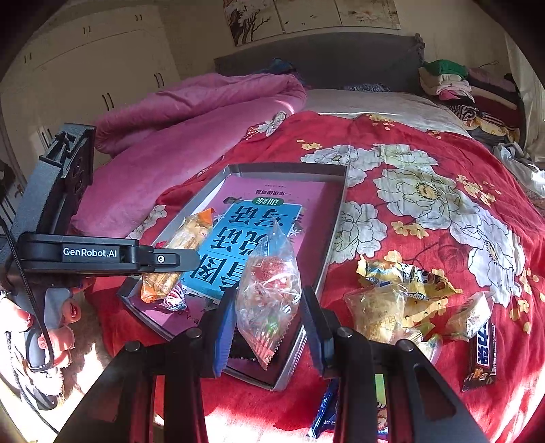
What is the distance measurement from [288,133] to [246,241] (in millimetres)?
383

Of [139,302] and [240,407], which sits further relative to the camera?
[139,302]

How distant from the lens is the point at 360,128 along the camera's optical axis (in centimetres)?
48.9

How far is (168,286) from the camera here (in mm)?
148

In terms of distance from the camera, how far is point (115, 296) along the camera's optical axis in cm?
25.0

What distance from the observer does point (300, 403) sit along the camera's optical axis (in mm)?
125

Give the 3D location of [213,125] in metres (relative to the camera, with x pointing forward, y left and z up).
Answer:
(0.533, 0.167, 0.329)

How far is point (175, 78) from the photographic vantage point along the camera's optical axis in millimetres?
1963

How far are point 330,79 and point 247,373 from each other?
210.7 centimetres

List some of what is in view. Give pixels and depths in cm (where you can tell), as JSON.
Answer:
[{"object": "fluffy pink blanket", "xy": [190, 112], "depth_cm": 63.3}, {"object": "dark bar", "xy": [480, 354]}, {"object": "clear crinkly bag", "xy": [269, 289]}, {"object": "blue pack", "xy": [323, 409], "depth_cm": 10.7}, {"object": "quilt", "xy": [425, 191], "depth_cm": 25.1}]

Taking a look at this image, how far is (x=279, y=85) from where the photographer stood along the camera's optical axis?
2.472ft

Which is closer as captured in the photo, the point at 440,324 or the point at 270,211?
the point at 440,324

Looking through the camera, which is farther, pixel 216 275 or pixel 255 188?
pixel 255 188

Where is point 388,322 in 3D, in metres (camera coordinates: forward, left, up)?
(0.128, -0.088, -0.063)

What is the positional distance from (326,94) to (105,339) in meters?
1.60

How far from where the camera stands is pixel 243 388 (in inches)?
5.64

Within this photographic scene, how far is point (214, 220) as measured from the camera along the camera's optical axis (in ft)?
1.02

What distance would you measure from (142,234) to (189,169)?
18.1 centimetres
